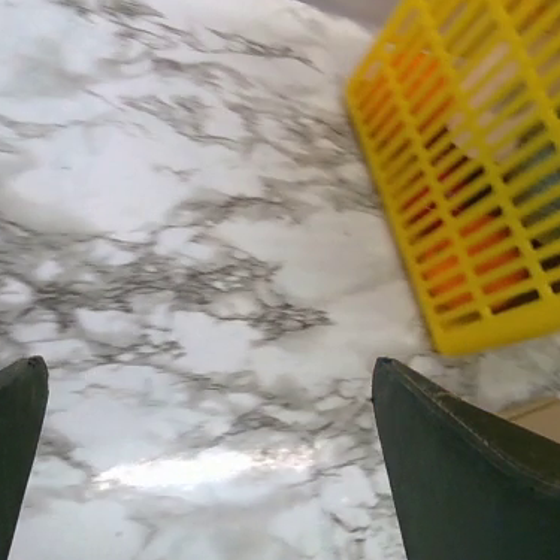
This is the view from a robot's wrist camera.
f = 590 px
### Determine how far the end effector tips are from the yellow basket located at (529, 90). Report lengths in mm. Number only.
308

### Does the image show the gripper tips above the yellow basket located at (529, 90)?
no

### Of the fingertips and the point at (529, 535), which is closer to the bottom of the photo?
the point at (529, 535)

